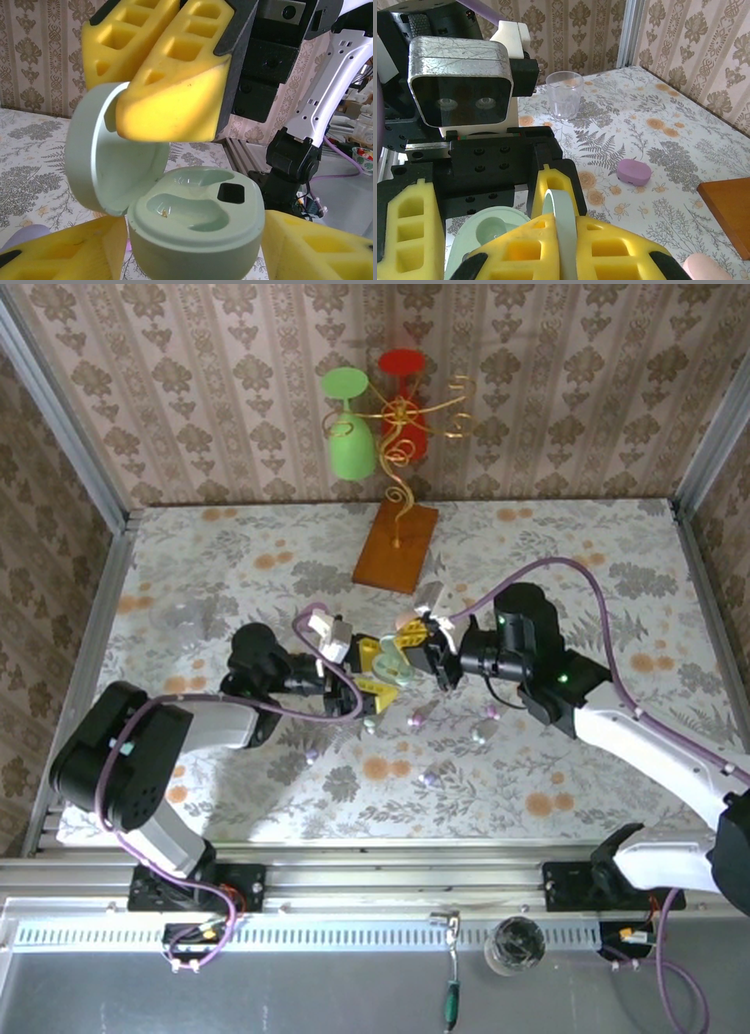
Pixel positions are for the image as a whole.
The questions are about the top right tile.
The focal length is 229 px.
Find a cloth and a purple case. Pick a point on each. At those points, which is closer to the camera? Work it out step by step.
Cloth: at (657, 134), depth ~ 50.4 cm
Purple case: at (634, 172), depth ~ 39.5 cm
Depths: 39.5 < 50.4
Closer: purple case
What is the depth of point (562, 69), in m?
0.755
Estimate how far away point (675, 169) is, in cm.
43.2
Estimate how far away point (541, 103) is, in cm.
59.9
